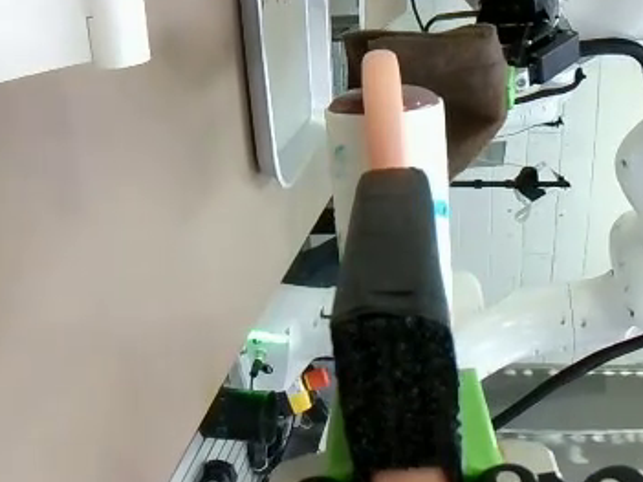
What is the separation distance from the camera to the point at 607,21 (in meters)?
0.57

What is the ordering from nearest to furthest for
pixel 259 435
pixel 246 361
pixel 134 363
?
pixel 134 363 < pixel 259 435 < pixel 246 361

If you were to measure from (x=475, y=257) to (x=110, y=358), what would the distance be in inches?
138.49

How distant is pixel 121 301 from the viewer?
45.5 centimetres

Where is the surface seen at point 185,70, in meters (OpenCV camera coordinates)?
(-0.116, -0.143, 0.540)

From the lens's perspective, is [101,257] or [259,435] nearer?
[101,257]

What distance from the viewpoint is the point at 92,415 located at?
414 mm

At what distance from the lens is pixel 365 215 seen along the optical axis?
0.398 ft

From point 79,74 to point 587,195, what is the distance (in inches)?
140.20

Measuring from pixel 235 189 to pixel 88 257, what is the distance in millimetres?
276

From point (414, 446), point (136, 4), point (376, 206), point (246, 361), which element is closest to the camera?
point (414, 446)

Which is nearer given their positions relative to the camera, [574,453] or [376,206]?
[376,206]

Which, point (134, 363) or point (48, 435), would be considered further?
point (134, 363)

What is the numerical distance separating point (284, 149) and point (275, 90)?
0.256 ft

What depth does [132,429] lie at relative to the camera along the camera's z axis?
46.7 cm

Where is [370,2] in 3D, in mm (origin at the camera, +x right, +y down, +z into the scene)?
(147, -759, 2013)

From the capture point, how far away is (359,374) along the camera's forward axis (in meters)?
0.10

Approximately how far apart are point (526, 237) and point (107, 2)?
3699 millimetres

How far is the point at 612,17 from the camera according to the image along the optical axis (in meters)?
0.57

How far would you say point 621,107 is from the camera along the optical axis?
3.31 meters

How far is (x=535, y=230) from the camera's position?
3.70 m

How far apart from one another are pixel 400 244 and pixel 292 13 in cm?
78.2

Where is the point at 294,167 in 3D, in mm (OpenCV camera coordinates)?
(-34, -89, 801)
